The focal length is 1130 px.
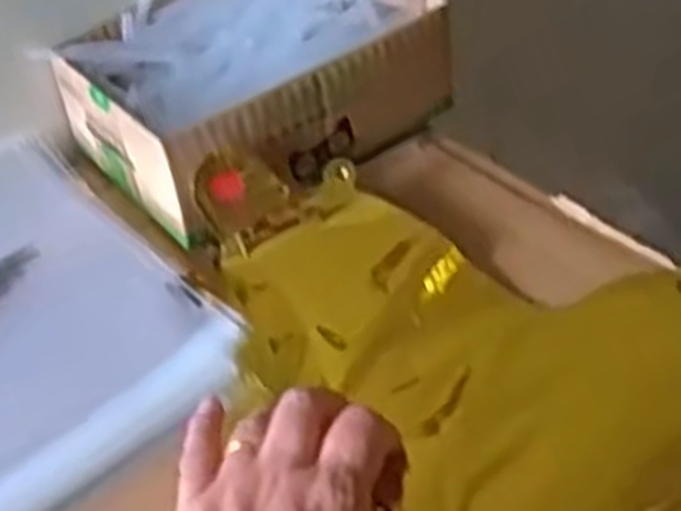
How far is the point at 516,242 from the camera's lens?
56.5 cm

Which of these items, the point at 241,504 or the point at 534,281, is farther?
the point at 534,281

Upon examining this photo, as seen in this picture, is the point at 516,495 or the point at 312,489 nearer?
the point at 312,489

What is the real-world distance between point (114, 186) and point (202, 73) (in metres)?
0.089

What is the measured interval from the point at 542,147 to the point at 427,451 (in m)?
0.521

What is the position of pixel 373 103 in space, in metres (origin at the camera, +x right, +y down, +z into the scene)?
(0.017, -0.081, 0.598)

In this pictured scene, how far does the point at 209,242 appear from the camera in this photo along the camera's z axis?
1.856 ft

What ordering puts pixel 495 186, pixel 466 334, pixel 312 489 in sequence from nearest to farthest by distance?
pixel 312 489
pixel 466 334
pixel 495 186

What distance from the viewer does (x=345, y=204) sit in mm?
563

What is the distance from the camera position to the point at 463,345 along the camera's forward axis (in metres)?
0.516

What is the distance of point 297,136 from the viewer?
577 mm

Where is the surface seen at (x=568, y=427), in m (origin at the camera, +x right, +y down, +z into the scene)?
(0.094, 0.071, 0.478)

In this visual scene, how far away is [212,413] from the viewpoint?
18.54 inches

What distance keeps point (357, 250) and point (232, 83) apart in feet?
0.372

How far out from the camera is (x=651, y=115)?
164.1 centimetres

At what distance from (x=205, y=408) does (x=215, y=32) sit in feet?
0.772

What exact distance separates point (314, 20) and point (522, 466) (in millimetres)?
269

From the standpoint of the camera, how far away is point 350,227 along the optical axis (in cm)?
56.1

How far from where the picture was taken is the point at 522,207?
1.911ft

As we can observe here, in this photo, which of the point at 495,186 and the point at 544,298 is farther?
the point at 495,186

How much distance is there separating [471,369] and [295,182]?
0.147m

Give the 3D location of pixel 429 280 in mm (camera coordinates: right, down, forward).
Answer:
(42, 12, 541)

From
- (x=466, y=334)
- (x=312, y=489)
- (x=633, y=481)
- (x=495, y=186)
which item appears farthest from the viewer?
(x=495, y=186)
